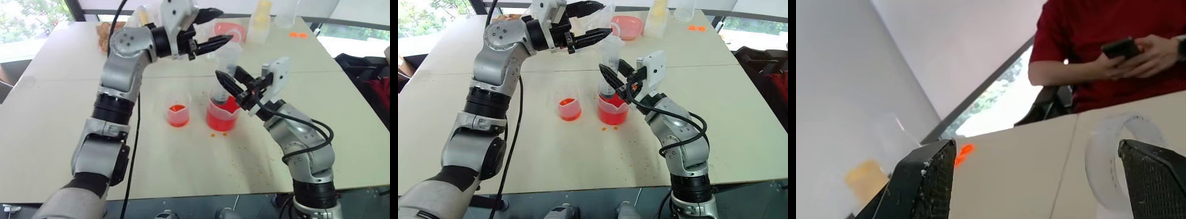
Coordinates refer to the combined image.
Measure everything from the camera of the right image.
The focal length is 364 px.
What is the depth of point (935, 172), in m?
0.082
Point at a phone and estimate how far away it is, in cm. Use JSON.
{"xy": [1120, 47], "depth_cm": 86.9}
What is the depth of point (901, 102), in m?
0.956
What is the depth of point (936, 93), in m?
1.076
